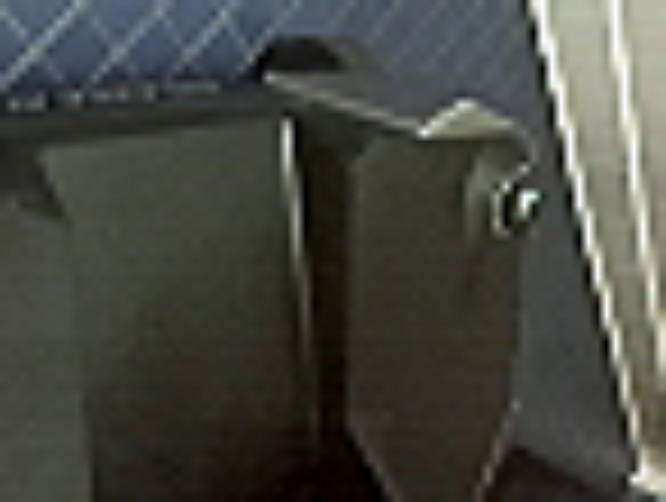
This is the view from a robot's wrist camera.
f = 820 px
The spot at 415,488 vs the spot at 232,104: is the first one nearer the camera? Answer yes or no.
no

What is the distance between the camera and the spot at 634,333?
around 53.9 in

Camera-to-spot at 123,22 range?
around 26.1 in

Which is farther out, the spot at 551,77 or the spot at 342,442?
the spot at 551,77

What depth would a depth sensor at the camera report for the spot at 278,296?
around 20.6 in

What's the distance between the spot at 415,488 and the spot at 232,104?
around 12.6 in

Between the spot at 278,296 and the spot at 634,333, what's the distance?
around 39.6 in

